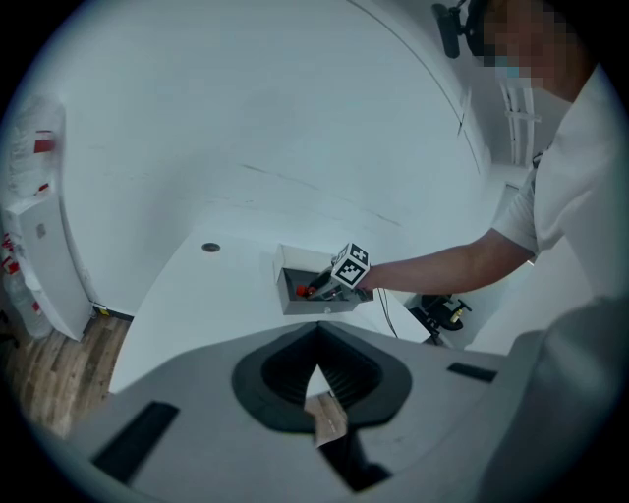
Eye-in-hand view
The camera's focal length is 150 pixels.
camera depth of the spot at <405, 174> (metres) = 0.739
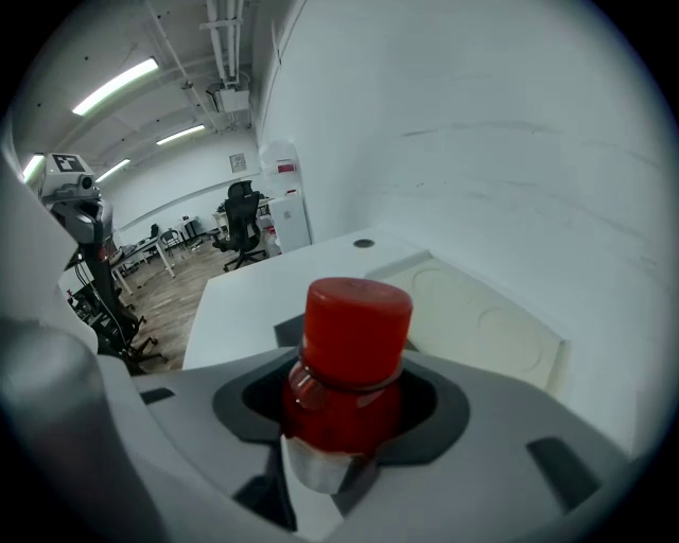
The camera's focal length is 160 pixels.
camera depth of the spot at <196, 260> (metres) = 2.540
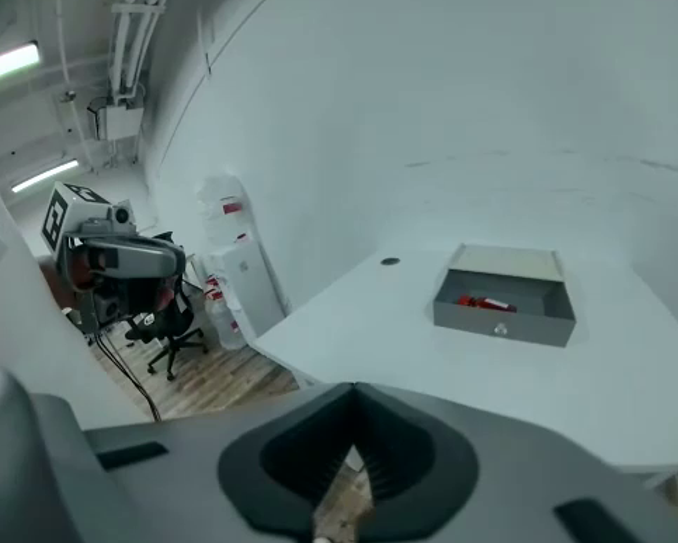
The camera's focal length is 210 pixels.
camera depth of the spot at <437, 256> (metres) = 0.661
